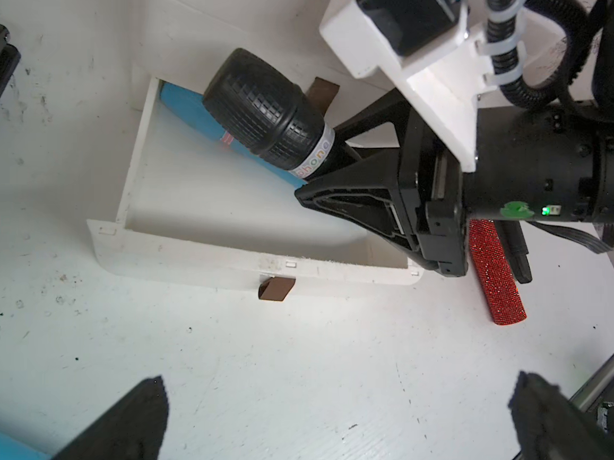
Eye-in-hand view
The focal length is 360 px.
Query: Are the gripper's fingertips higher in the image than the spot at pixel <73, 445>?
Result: Yes
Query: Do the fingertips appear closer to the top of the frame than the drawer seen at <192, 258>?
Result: No
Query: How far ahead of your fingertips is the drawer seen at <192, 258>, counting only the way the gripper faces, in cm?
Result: ~13.4 centimeters
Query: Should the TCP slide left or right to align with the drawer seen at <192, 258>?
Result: Left
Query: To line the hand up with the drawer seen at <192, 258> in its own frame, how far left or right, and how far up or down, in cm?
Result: Left: 10.2 centimeters and down: 5.9 centimeters
